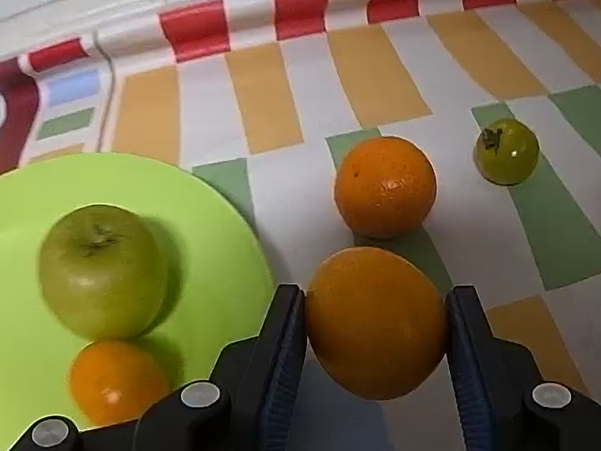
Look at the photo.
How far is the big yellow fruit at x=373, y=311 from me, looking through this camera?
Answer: 0.108 m
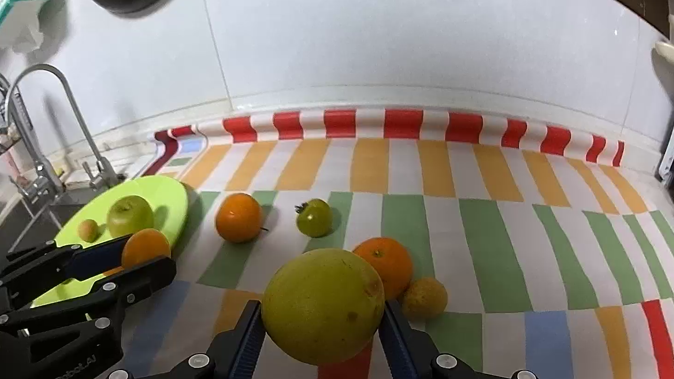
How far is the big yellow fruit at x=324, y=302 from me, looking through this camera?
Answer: 0.094 m
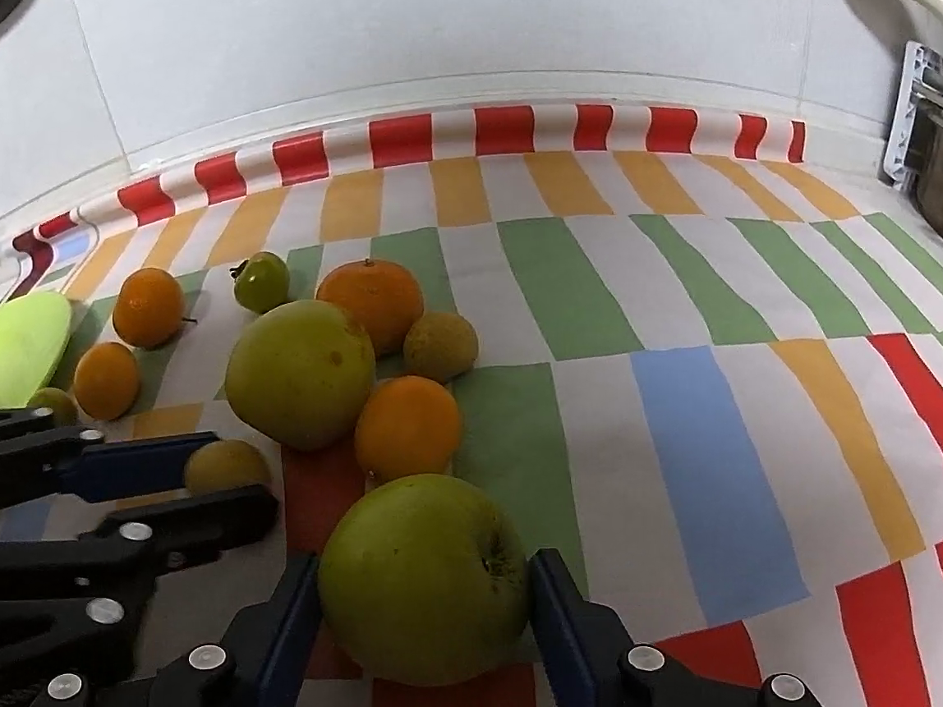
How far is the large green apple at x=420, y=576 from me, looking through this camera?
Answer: 0.092 m
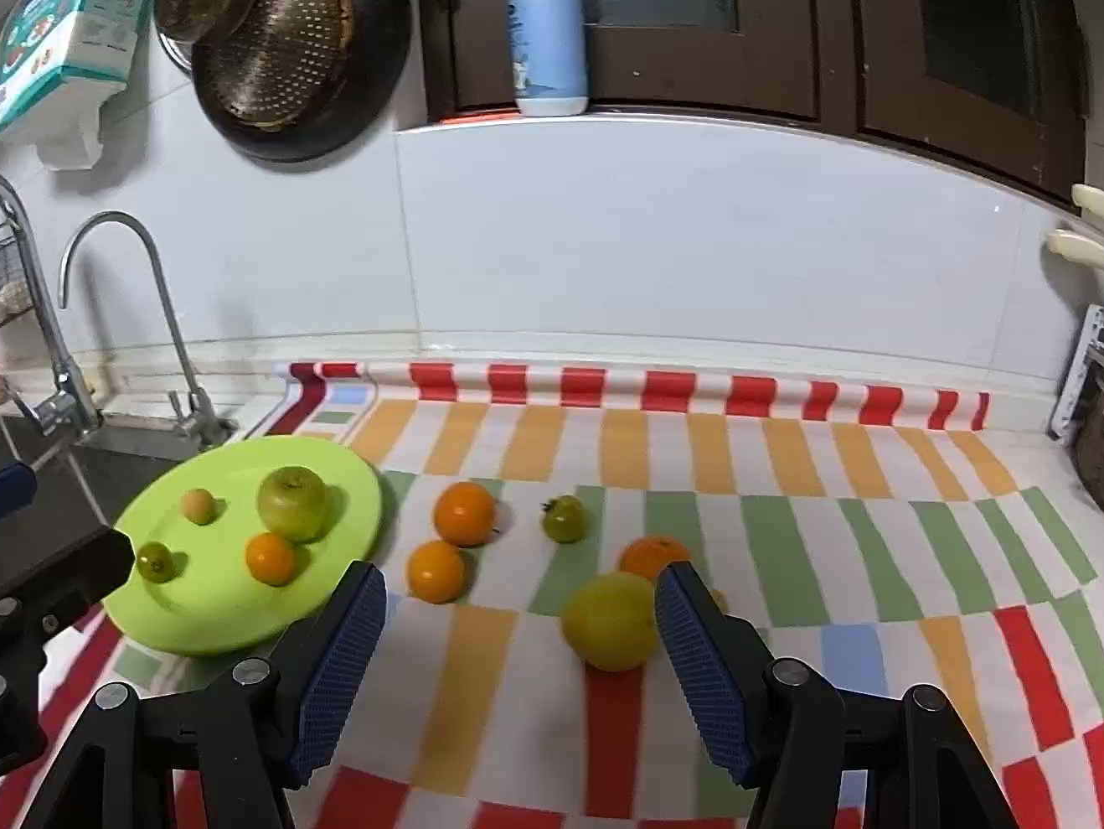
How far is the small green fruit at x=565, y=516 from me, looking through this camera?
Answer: 0.307 m
